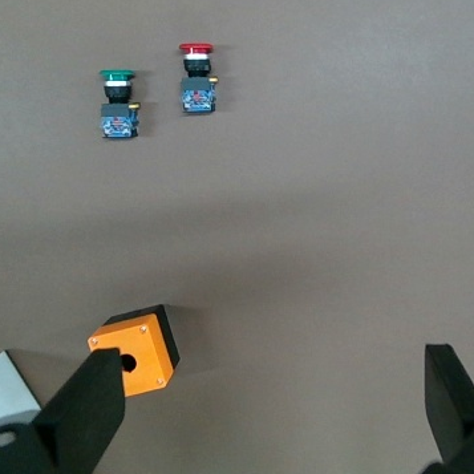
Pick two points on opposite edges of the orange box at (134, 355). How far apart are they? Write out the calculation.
Physical span: about 9.1 cm
Edges: (123, 315), (145, 390)
Span in pixels = sqrt((145 - 123)^2 + (390 - 315)^2) = 78 px
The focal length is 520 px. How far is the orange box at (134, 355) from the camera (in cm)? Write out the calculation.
Distance = focal length * physical span / span in pixels = 520 * 9.1 / 78 = 60.7 cm
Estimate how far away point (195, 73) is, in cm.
59.1
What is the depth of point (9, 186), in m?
0.626
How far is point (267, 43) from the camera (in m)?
0.606
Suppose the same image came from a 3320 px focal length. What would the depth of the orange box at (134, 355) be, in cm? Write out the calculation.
Distance = focal length * physical span / span in pixels = 3320 * 9.1 / 78 = 387.3 cm
